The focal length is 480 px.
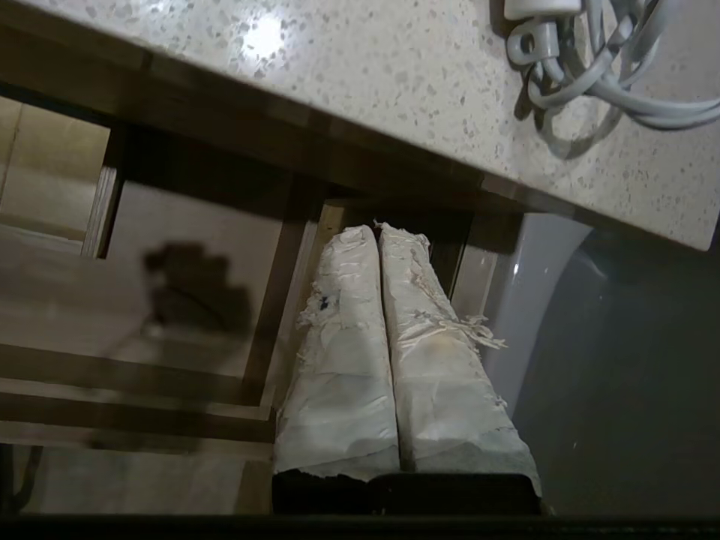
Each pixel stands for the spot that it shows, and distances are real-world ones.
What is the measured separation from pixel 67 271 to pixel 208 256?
0.186 m

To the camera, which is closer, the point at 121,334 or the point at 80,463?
the point at 121,334

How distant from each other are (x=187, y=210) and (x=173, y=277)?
0.098 metres

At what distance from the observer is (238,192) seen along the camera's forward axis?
0.704 metres

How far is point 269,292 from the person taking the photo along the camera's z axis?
2.425 ft

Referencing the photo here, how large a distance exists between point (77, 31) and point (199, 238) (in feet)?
1.796

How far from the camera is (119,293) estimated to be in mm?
653

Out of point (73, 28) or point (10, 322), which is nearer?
point (73, 28)

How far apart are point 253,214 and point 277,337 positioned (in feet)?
0.615

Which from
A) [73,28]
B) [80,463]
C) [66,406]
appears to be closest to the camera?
[73,28]

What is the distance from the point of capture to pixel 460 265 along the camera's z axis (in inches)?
21.16

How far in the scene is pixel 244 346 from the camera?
0.744 m

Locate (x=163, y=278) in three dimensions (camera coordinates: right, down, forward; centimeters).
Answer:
(-28.1, 1.2, 67.6)

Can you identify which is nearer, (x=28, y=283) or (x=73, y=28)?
(x=73, y=28)

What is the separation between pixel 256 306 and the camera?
2.439 ft

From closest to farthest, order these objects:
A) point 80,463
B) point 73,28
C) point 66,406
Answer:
point 73,28 < point 66,406 < point 80,463

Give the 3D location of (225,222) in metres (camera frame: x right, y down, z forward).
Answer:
(-0.197, -0.070, 0.696)

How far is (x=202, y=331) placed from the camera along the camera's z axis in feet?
2.337

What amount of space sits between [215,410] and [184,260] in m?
0.217

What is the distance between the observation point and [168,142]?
0.653m

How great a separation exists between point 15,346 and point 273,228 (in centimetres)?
38.3

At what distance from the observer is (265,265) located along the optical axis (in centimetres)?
73.0

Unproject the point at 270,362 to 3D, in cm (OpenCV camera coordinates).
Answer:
(-13.1, 13.4, 69.4)
